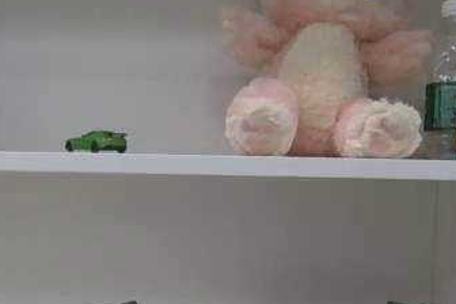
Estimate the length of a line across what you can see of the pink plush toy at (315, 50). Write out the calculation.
True size ~ 22.9 cm
Opposite edges: (227, 50), (429, 50)
Apparent size = 429 - 227 = 202 px
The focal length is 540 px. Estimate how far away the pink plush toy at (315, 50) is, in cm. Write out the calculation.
Distance from the camera = focal length * true size / apparent size = 540 * 22.9 / 202 = 61.2 cm
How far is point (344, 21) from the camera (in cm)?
61.1
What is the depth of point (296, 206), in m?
0.740
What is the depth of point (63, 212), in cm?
74.0
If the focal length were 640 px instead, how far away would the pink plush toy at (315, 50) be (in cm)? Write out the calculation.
Distance from the camera = focal length * true size / apparent size = 640 * 22.9 / 202 = 72.6 cm
